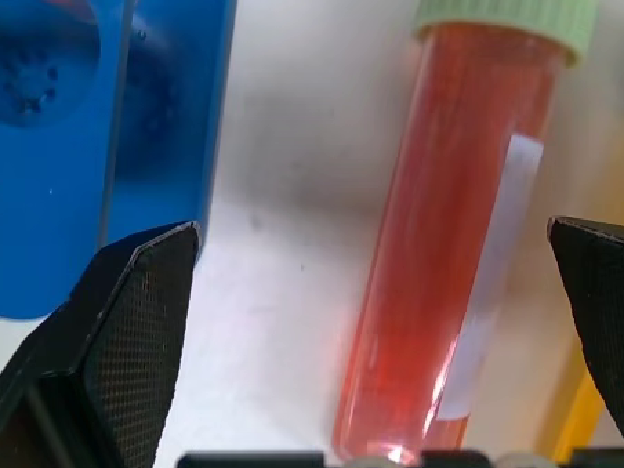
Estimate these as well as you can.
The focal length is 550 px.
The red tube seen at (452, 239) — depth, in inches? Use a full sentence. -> The estimated depth of the red tube seen at (452, 239) from the camera is 4 inches.
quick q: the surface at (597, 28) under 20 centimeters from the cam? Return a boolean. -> true
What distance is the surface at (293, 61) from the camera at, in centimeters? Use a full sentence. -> The surface at (293, 61) has a depth from the camera of 13 centimeters.
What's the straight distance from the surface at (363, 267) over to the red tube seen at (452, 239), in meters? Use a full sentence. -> The straight-line distance between the surface at (363, 267) and the red tube seen at (452, 239) is 0.03 meters.
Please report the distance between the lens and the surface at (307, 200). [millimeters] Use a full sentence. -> The surface at (307, 200) sits 135 millimeters from the camera.
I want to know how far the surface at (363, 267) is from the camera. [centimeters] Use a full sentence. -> The distance from the camera to the surface at (363, 267) is 13 centimeters.
